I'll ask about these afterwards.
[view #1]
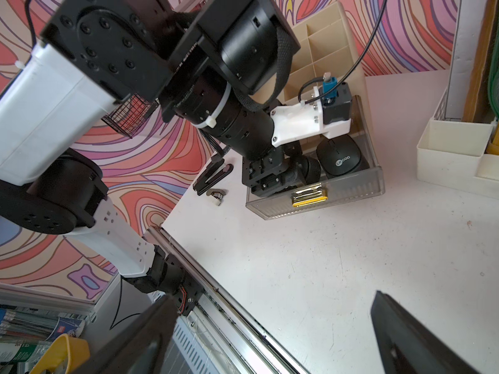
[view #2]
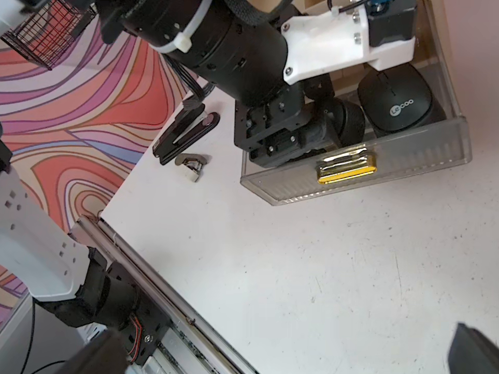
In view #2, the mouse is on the right.
